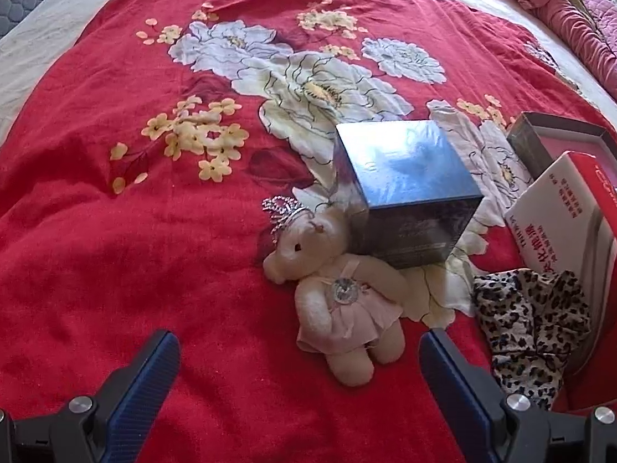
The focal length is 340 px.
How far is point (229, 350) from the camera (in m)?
0.183
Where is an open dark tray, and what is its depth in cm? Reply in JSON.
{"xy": [520, 138], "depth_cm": 29.9}
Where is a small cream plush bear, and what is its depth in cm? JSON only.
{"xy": [338, 289], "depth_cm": 18.8}
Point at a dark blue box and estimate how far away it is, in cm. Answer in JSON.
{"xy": [408, 196], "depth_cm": 17.6}
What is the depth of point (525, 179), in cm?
28.6
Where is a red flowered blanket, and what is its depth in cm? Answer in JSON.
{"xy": [94, 240], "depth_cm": 19.4}
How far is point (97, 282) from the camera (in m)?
0.185
